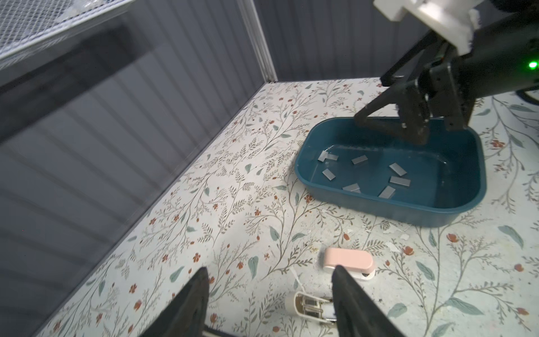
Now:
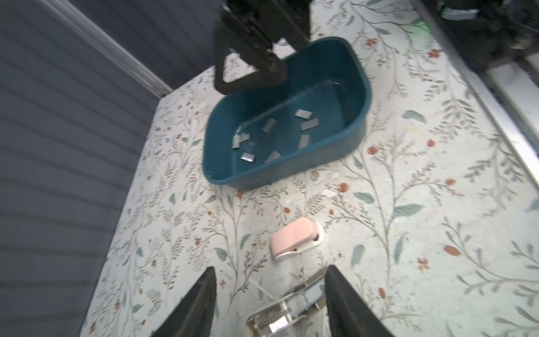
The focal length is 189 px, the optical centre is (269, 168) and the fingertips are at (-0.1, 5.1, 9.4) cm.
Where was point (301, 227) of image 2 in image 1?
[361, 258]
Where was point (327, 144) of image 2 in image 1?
[414, 209]
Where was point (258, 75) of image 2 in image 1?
[402, 129]
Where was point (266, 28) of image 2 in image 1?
[432, 104]
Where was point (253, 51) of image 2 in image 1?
[413, 116]
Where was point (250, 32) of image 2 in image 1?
[420, 103]
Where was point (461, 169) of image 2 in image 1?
out of view
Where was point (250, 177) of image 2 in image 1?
[326, 192]
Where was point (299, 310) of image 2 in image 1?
[330, 316]
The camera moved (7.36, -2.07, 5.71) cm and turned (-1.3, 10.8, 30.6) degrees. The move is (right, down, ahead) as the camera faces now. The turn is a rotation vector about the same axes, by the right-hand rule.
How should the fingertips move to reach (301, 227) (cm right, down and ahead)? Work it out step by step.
Same point in image 1: (361, 258)
Lens distortion: small
Without the rotation = (361, 258) rotated by (1.3, -10.8, -30.6) degrees = (349, 201)
Parallax in x = 349 − 301 = 48 px
Pixels from centre = 349 − 269 = 80 px
Depth = (focal length × move right − pixels from centre × move ahead) / parallax = (189 × 7.36 − 80 × 5.71) / 48 = (1391.04 − 456.8) / 48 = 934.24 / 48 = 19.5 cm
Right of the camera ≈ 3.3 cm
Down from the camera ≈ 5.7 cm
Offset = (right, down, depth) − fingertips = (3.3, 5.7, 19.5) − (-0.1, 5.1, 9.4) = (3.4, 0.6, 10.1) cm
Between the fingers? no
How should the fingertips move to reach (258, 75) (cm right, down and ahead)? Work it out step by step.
Same point in image 1: (402, 129)
Lens distortion: small
Without the rotation = (402, 129) rotated by (1.3, -10.8, -30.6) degrees = (322, 80)
Parallax in x = 322 − 258 = 64 px
Pixels from centre = 322 − 269 = 53 px
Depth = (focal length × move right − pixels from centre × move ahead) / parallax = (189 × 7.36 − 53 × 5.71) / 64 = (1391.04 − 302.63) / 64 = 1088.41 / 64 = 17.0 cm
Right of the camera ≈ -1.0 cm
Down from the camera ≈ -7.8 cm
Offset = (right, down, depth) − fingertips = (-1.0, -7.8, 17.0) − (-0.1, 5.1, 9.4) = (-0.9, -12.9, 7.6) cm
Between the fingers? no
